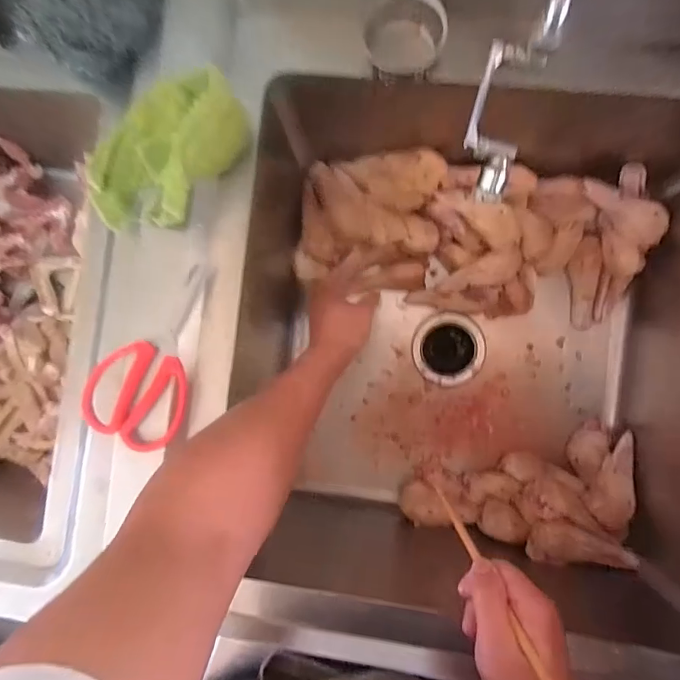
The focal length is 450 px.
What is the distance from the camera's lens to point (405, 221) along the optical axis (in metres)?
0.64

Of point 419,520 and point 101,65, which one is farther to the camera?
point 419,520

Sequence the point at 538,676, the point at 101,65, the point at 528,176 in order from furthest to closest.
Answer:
the point at 528,176, the point at 101,65, the point at 538,676

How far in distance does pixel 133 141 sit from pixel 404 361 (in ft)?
1.55

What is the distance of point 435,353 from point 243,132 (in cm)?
50.3

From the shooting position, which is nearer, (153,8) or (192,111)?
(192,111)

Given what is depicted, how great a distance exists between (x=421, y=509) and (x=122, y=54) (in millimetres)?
657

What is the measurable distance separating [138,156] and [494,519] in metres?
0.61

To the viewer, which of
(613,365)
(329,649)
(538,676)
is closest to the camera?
(538,676)

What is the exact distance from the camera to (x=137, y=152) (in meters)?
0.41

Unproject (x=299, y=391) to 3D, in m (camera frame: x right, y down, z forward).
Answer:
(-0.036, 0.046, 0.406)

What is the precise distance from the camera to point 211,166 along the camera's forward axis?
41.8 cm

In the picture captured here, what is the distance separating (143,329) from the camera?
43.5cm

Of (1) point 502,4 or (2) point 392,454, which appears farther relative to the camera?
(2) point 392,454

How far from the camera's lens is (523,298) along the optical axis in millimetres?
665

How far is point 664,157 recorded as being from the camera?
0.59 meters

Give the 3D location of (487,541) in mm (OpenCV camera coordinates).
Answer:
(204, 280, 625)

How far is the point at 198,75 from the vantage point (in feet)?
1.27

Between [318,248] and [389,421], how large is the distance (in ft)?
0.95

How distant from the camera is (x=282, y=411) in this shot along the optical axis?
15.13 inches

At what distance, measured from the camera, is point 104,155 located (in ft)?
1.36

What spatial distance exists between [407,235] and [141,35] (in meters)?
0.38

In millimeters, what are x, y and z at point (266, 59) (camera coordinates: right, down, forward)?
(-73, -279, 449)
